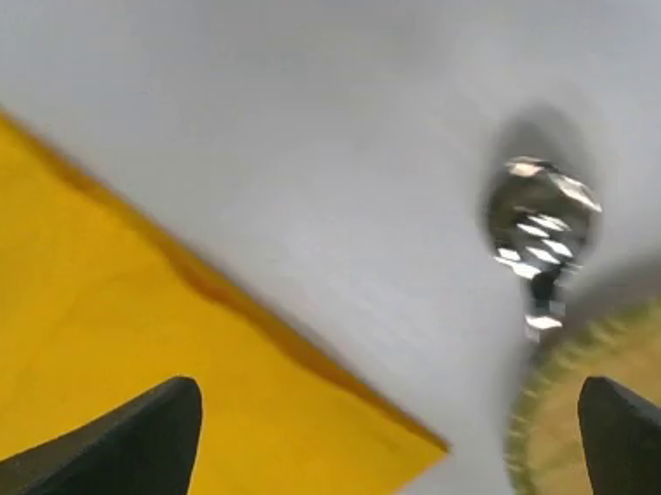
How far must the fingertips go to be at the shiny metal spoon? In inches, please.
approximately 4.5 in
